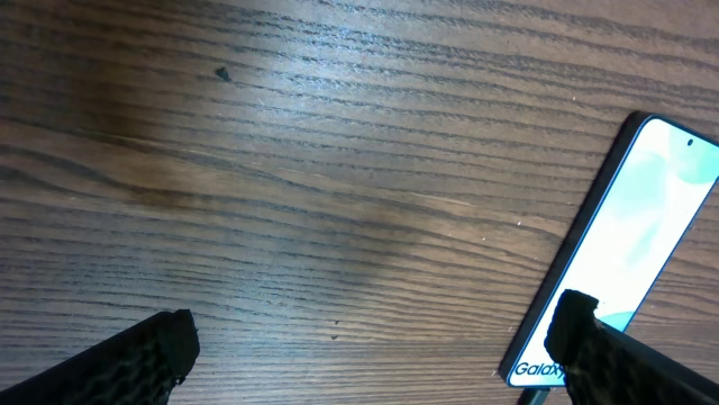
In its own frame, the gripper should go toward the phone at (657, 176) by 14.5 cm to the right and 0.7 cm up.
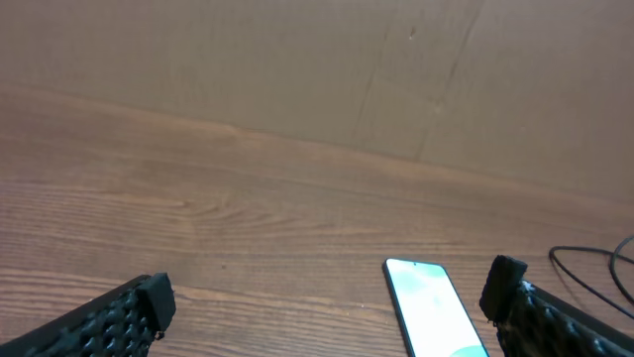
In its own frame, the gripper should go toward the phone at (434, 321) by 11.2 cm to the right and 18.4 cm down.
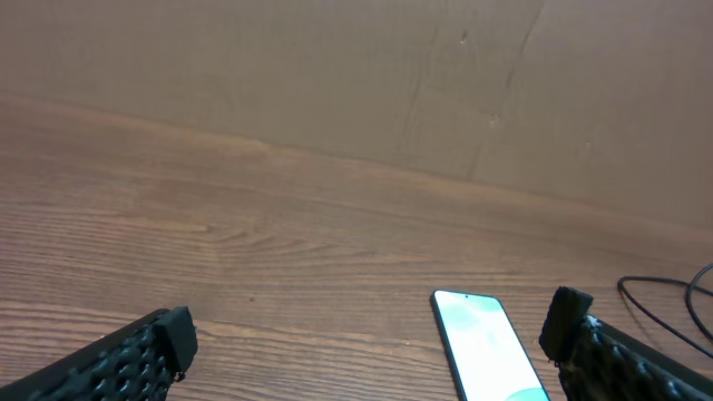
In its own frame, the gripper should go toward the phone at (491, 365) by 11.3 cm to the right and 18.4 cm down.
